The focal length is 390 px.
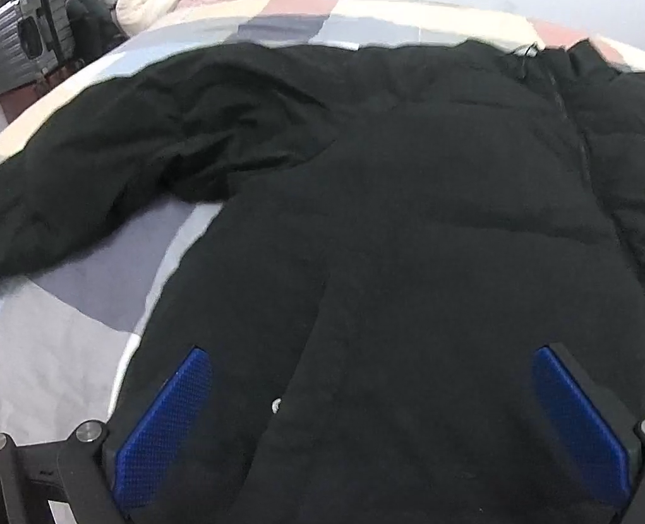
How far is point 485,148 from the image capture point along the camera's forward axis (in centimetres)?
26.8

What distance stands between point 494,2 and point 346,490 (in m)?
1.91

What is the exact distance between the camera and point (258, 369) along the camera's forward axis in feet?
0.58

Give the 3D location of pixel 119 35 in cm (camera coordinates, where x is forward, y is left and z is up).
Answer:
(144.2, 101.7, 104.1)

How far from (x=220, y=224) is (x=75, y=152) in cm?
16.4

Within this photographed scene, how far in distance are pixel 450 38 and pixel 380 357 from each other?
0.63 metres

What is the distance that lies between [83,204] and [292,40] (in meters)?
0.49

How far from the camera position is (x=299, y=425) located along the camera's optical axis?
154mm

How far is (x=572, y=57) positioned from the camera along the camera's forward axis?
1.194ft

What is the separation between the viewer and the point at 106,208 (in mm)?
291

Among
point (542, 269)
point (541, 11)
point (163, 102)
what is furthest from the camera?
point (541, 11)

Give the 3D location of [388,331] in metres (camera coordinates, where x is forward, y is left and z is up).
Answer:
(0.180, -0.031, -0.033)

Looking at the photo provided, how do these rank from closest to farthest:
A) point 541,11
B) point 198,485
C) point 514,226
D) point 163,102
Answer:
1. point 198,485
2. point 514,226
3. point 163,102
4. point 541,11

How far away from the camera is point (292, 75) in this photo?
31.9cm

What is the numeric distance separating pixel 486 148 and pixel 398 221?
0.11 meters

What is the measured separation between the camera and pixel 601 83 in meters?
0.33

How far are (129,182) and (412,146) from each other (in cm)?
23.4

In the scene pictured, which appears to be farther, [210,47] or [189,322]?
[210,47]

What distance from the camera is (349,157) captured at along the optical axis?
0.912ft

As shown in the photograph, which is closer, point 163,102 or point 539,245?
point 539,245

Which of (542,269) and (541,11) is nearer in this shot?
(542,269)

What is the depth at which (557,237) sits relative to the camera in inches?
8.14

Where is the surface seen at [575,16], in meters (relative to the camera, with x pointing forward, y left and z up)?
(1.229, -1.122, 1.125)
